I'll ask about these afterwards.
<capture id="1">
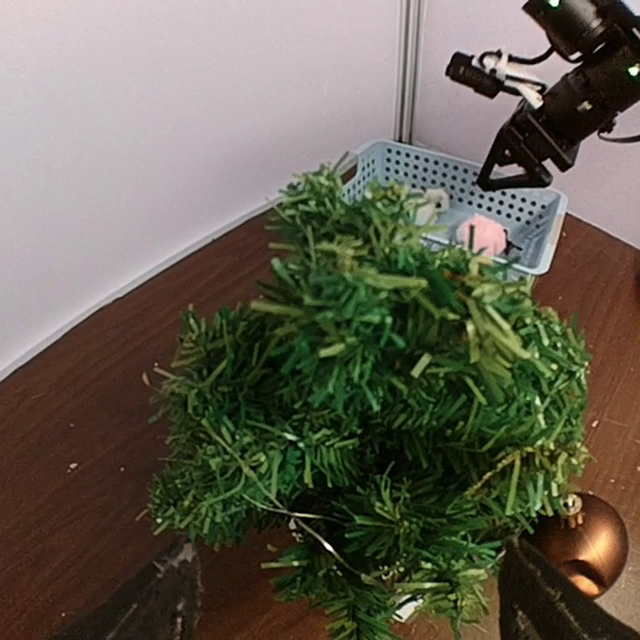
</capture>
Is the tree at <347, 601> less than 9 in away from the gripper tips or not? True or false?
true
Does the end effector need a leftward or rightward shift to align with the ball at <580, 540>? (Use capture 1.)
Right, as far as I can tell.
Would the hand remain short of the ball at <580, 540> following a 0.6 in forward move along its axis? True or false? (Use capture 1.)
true
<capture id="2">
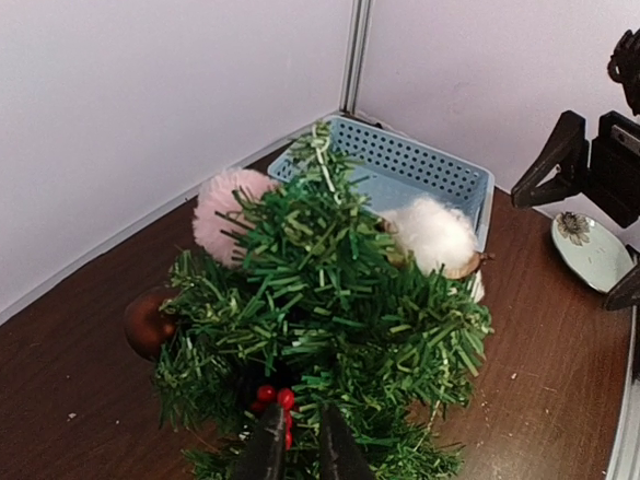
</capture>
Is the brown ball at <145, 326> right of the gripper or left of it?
It's left for the brown ball at <145, 326>.
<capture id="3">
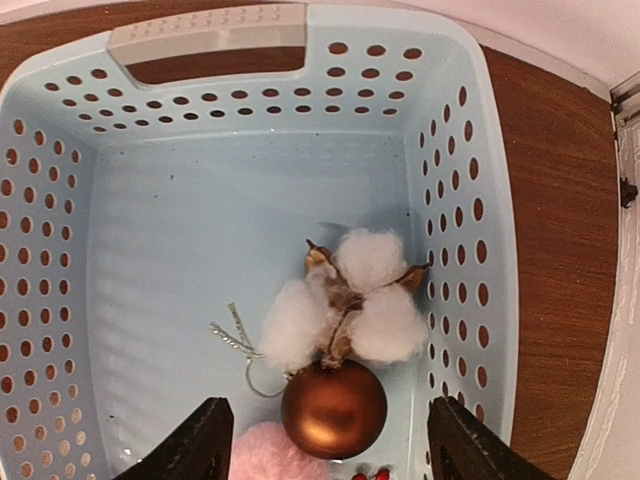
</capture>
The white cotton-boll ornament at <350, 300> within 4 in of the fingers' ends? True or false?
true
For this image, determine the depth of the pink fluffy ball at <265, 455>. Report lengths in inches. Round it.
I'd estimate 5 in.
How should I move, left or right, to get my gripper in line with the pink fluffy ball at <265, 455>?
I'm going with left.
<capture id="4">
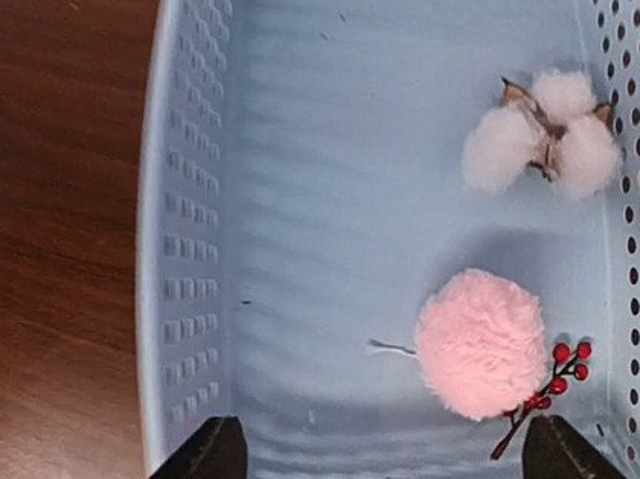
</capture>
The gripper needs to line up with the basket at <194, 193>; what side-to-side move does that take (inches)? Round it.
Should be 3 in left.
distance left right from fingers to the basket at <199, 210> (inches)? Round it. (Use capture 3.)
Around 3 in left.
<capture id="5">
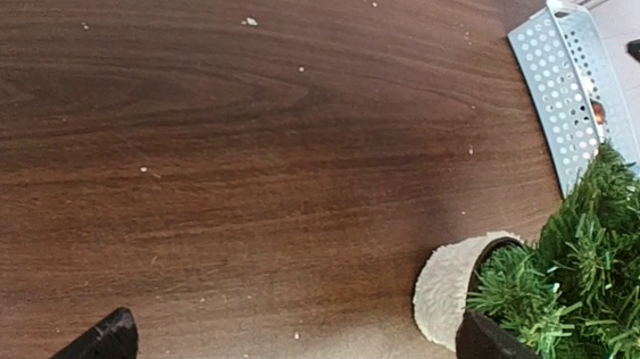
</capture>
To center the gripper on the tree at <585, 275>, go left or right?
From what I can see, right.
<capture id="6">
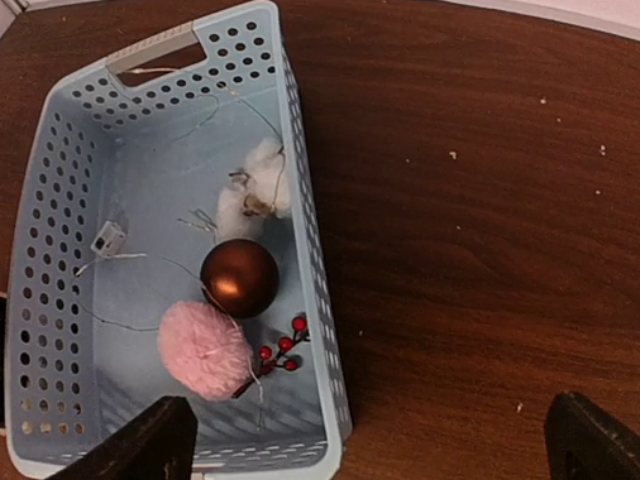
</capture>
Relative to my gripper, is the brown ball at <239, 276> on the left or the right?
Confirmed: left.
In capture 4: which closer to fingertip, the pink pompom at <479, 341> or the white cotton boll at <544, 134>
The pink pompom.
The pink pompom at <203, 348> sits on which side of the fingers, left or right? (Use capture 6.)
For the pink pompom at <203, 348>, it's left.
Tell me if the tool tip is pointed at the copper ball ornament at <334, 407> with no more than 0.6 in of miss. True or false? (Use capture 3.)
false
